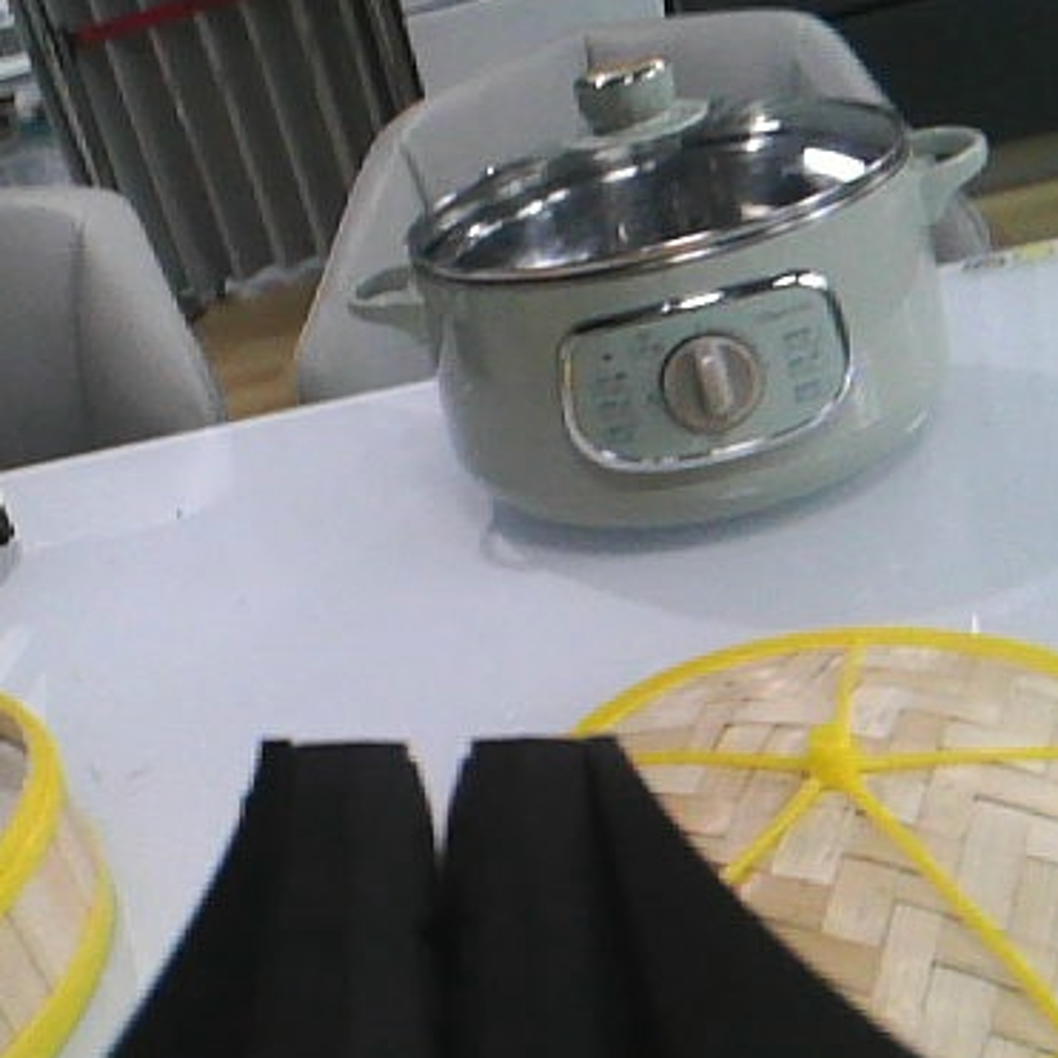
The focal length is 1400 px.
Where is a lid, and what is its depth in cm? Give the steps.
Pixel: (671, 195)
Opposite edges: (416, 263), (899, 118)
Size in the image = √((899 - 416)² + (263 - 118)²) = 504 px
Real size ≈ 23.2 cm
Distance from the camera = focal length × real size / size in the image = 1400 × 23.2 / 504 = 64.4 cm
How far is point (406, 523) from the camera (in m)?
0.732
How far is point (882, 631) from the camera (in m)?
0.500
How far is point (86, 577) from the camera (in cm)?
77.9
